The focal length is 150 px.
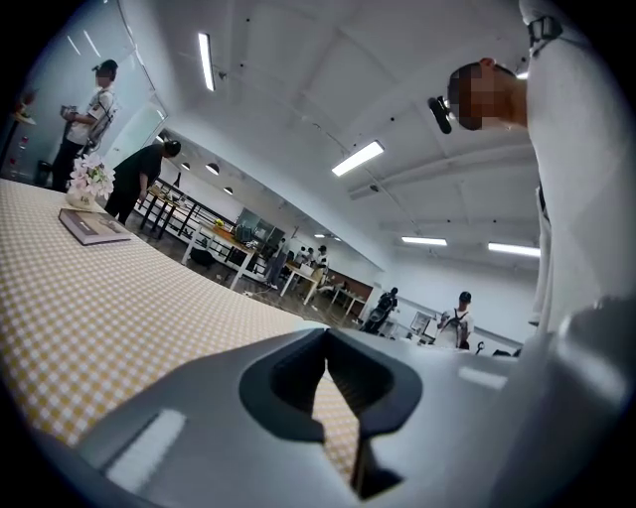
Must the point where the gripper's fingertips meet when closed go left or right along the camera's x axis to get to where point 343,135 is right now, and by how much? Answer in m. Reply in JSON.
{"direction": "right", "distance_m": 0.466}

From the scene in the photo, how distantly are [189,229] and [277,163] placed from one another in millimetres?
2576

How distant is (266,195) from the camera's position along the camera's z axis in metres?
4.43

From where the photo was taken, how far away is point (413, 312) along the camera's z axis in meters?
3.82

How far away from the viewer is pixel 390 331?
3.86 meters

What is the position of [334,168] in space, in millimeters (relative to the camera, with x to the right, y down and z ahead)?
(270, -1586, 2537)

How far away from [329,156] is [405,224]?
2.76 metres

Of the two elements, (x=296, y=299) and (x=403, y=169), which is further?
(x=296, y=299)

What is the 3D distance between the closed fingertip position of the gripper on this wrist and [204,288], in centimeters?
54.5

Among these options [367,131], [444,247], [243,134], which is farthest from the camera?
[444,247]

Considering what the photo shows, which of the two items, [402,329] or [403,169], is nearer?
[403,169]

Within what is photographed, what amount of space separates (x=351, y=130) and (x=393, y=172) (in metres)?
1.21

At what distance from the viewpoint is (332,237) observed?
15.302ft

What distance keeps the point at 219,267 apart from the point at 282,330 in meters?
2.89

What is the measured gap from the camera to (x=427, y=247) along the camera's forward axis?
390.8cm

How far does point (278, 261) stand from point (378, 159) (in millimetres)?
3015

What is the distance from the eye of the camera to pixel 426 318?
299.4cm

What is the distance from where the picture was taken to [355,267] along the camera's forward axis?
505.2 cm

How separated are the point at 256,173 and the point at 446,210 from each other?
4286 mm

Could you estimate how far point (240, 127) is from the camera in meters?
2.61

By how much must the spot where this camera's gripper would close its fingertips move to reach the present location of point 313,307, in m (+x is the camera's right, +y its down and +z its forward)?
(-0.172, 1.355, 3.691)

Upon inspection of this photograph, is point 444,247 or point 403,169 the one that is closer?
point 403,169

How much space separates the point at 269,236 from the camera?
4.79 m

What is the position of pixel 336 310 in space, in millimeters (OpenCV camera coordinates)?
(524, 1786, 4537)

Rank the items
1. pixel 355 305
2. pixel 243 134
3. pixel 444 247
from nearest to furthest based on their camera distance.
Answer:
pixel 243 134 < pixel 444 247 < pixel 355 305

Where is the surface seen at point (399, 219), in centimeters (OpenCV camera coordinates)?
(223.9, -95.2, 383.8)

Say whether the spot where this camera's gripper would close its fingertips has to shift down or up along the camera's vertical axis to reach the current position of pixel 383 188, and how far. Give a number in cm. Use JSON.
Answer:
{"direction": "up", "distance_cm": 130.6}
